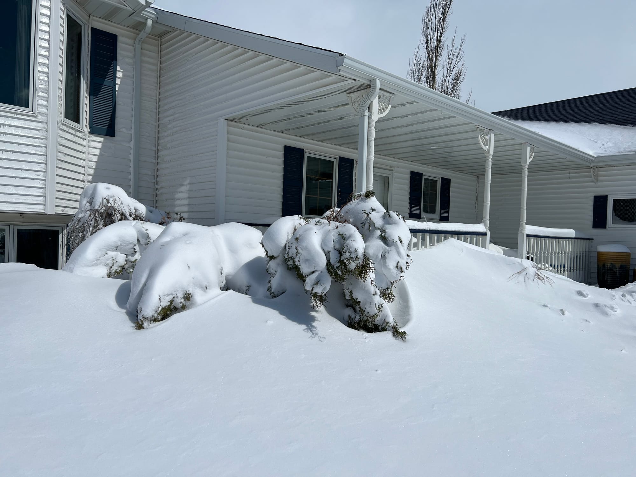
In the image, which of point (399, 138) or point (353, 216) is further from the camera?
point (399, 138)

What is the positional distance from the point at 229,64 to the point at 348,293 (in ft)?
17.0

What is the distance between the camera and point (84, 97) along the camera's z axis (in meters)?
8.11

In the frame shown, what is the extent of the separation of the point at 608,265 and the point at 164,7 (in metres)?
11.1

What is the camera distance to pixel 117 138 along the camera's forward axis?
8.70 m

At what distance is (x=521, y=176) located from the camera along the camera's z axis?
13.6 m

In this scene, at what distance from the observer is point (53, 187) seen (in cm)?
688

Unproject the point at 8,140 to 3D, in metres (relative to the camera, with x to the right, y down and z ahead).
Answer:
(-4.34, -1.37, 6.45)

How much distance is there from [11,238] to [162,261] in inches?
187

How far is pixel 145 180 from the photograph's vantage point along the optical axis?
9.28 metres

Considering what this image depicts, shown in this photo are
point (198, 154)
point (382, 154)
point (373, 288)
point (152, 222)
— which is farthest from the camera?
point (382, 154)

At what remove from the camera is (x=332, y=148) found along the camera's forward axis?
34.0 ft

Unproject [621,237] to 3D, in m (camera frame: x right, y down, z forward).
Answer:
(7.51, -0.04, 11.41)

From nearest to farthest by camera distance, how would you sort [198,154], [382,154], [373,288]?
[373,288]
[198,154]
[382,154]

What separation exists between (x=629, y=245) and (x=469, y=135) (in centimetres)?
554

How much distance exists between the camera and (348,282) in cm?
453

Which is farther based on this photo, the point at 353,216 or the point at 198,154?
the point at 198,154

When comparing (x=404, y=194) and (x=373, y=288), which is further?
(x=404, y=194)

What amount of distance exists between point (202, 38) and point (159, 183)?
2.96 m

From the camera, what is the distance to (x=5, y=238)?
7.48 metres

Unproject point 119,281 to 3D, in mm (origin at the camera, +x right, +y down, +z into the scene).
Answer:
(-2077, 455, 4828)

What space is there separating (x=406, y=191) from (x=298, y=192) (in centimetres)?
395

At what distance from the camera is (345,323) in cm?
461
